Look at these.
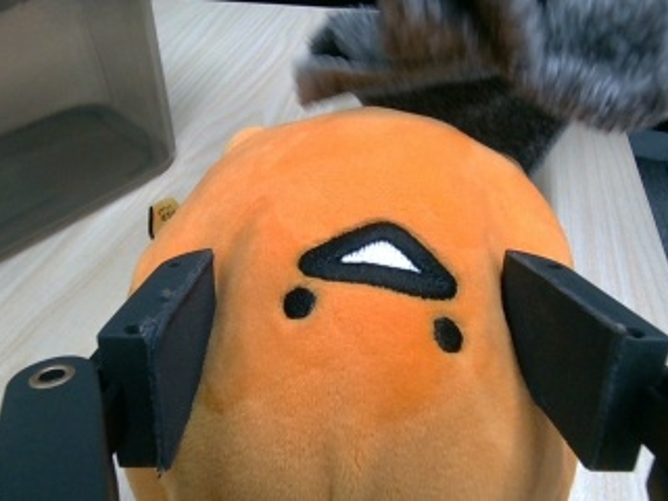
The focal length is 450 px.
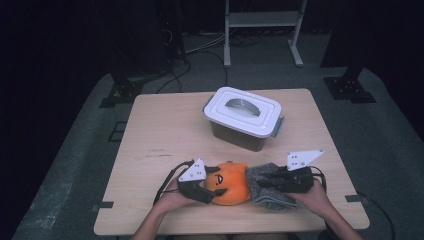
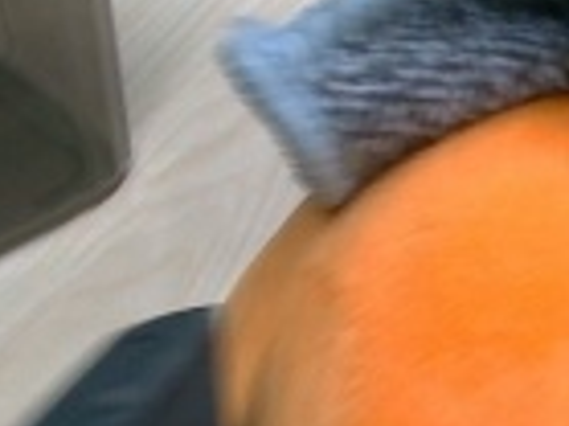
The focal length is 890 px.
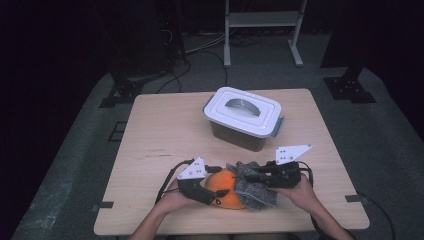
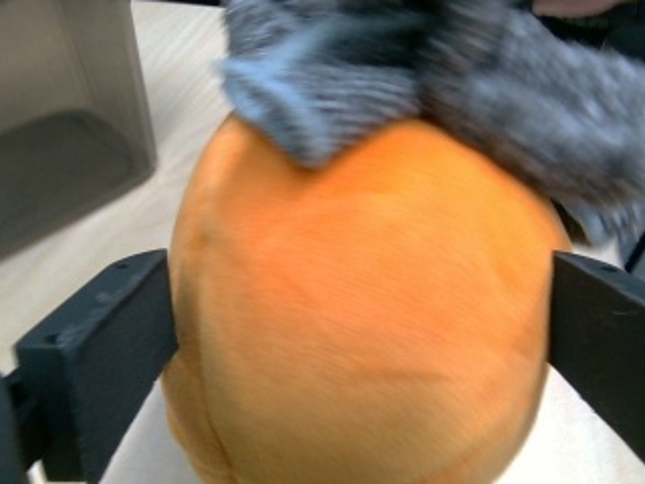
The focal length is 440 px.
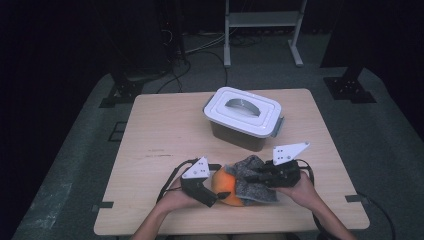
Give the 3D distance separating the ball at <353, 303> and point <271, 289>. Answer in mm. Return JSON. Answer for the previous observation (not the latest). {"result_mm": 15}
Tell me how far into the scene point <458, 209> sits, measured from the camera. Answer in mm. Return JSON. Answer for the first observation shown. {"result_mm": 90}
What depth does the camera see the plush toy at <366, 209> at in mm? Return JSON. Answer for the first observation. {"result_mm": 85}
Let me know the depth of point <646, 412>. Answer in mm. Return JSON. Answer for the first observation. {"result_mm": 62}
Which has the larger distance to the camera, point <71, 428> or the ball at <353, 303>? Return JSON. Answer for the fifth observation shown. {"result": "ball at <353, 303>"}
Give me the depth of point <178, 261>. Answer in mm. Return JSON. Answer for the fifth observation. {"result_mm": 94}
